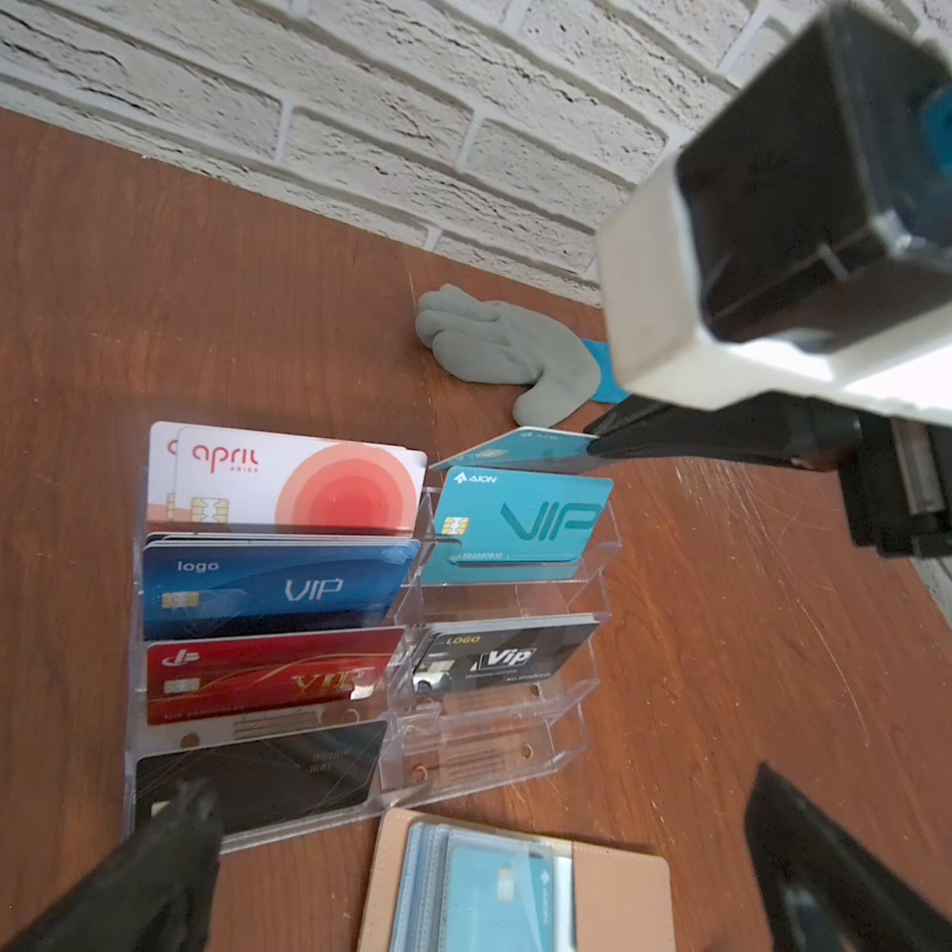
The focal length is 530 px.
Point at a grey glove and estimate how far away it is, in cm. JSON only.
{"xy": [497, 342], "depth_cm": 43.3}
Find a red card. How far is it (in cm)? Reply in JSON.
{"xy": [267, 675], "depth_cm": 20.0}
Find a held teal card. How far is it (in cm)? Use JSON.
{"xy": [513, 449], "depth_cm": 21.1}
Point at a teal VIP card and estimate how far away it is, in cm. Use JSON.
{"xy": [523, 524], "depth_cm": 24.8}
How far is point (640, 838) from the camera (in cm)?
29.7
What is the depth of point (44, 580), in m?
0.231
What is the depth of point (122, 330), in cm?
30.7
